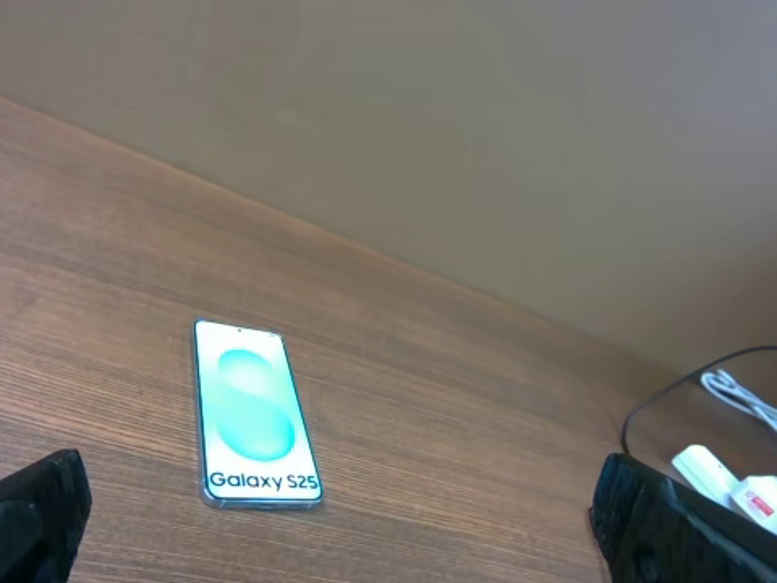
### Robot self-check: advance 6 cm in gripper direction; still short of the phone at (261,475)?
Yes.

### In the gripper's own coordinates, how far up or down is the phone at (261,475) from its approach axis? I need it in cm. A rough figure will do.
Down: 15 cm.

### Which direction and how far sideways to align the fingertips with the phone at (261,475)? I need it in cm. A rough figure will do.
Left: 5 cm.

